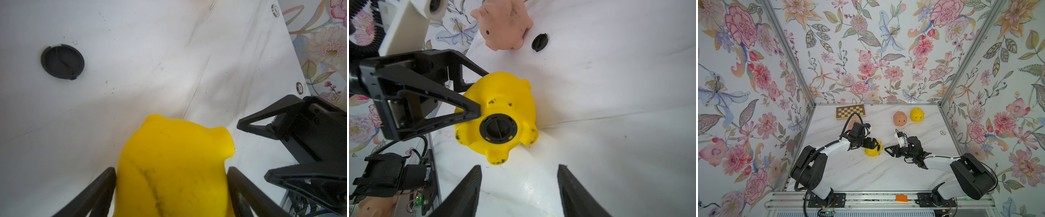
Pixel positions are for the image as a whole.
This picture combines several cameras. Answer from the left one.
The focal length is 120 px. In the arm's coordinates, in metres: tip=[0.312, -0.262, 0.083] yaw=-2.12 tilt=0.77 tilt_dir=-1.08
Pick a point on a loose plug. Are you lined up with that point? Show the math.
Loose plug: pixel (62, 62)
Spot straight below the gripper: (172, 174)
Error right in the picture ≈ -0.096 m
Error up in the picture ≈ 0.098 m
Picture right, in the arm's axes = (cos(yaw), sin(yaw)) = (cos(-2.12), sin(-2.12)) = (-0.522, -0.853)
Picture up, in the arm's axes = (-sin(yaw), cos(yaw)) = (0.853, -0.522)
Move = error right × picture right + error up × picture up = -0.096 × (-0.522, -0.853) + 0.098 × (0.853, -0.522) = (0.134, 0.031) m
New position = tip + move = (0.312, -0.262) + (0.134, 0.031) = (0.446, -0.231) m
Distance to move = √(0.134² + 0.031²) = 0.138 m
Lined up (within 0.02 m)? 0.138 ≥ 0.02, so no
